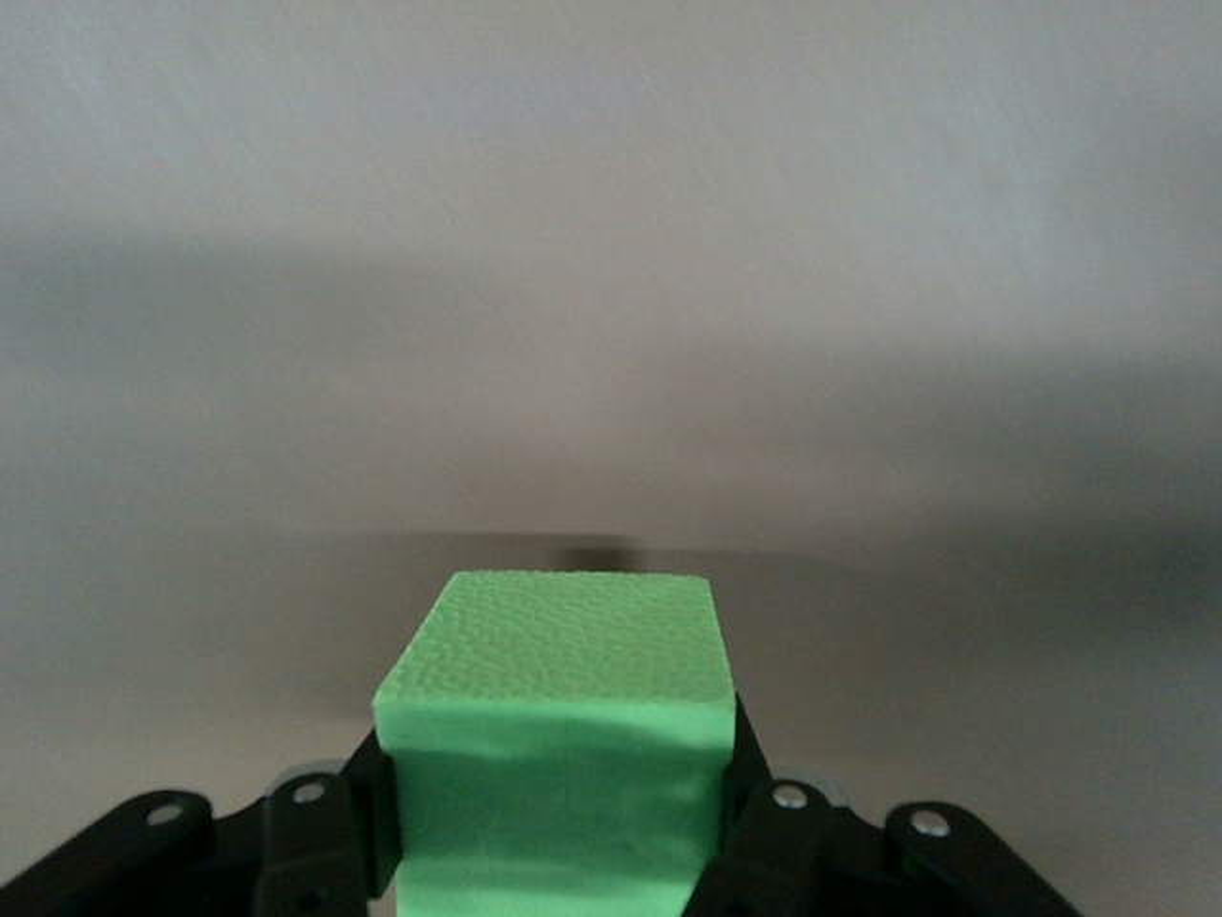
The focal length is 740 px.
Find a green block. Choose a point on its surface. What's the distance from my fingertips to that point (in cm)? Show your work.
Where the fingertips would meet: at (570, 746), depth ≈ 16.4 cm
Green block: at (554, 715), depth ≈ 12.1 cm
Ahead = object depth - fingertip depth = 12.1 - 16.4 = -4.3 cm
Right of the fingertips ≈ 0.0 cm
Down from the fingertips ≈ -2.2 cm
Total distance = sqrt(ahead^2 + right^2 + down^2) = sqrt((-4.3)^2 + 0.0^2 + (-2.2)^2) = 4.8 cm
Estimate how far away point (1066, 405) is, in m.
0.204
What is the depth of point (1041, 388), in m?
0.202
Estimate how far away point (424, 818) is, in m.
0.126
